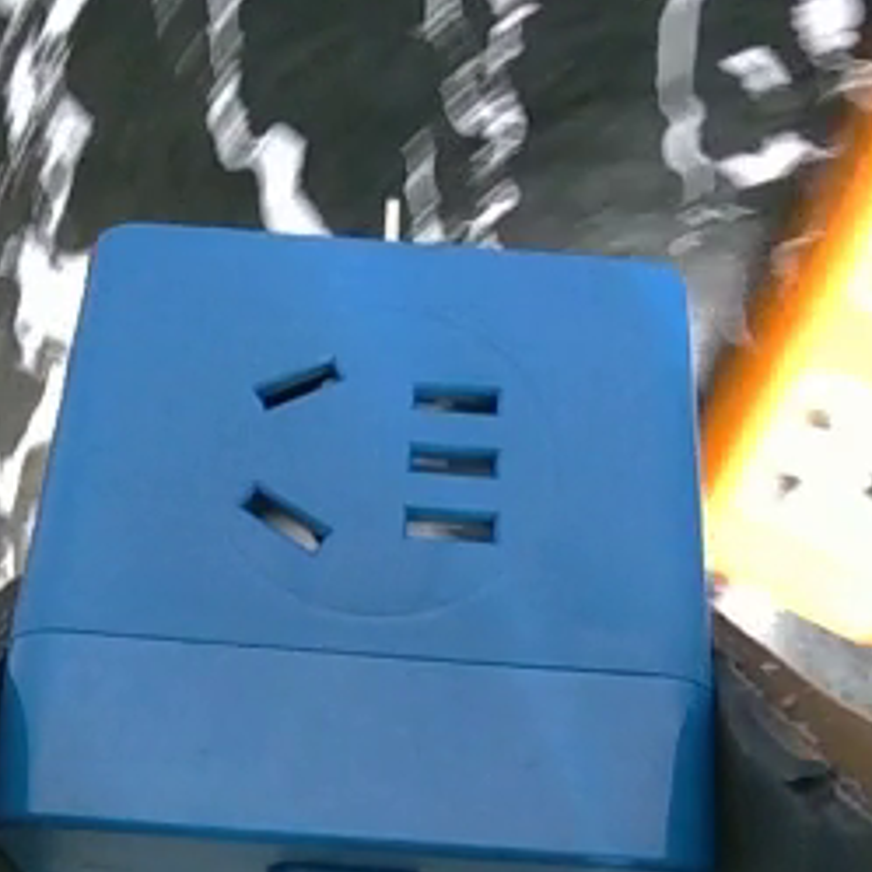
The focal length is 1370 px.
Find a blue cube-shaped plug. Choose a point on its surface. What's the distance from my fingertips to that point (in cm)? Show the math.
Where the fingertips would meet: at (365, 614), depth ≈ 14.9 cm
Blue cube-shaped plug: at (358, 670), depth ≈ 11.0 cm
Ahead = object depth − fingertip depth = 11.0 − 14.9 = -3.9 cm
Right of the fingertips ≈ 0.0 cm
Down from the fingertips ≈ 0.0 cm
Straight-line distance = √(ahead² + right² + down²) = √((-3.9)² + 0.0² + 0.0²) = 3.9 cm
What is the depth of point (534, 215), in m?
0.31
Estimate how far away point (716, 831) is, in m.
0.11
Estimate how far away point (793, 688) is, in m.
0.11
